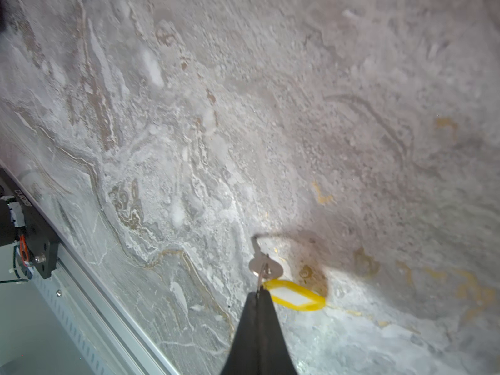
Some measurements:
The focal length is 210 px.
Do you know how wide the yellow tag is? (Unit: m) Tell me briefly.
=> Maybe 0.015 m.
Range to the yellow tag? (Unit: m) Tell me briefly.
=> 0.125 m or so.
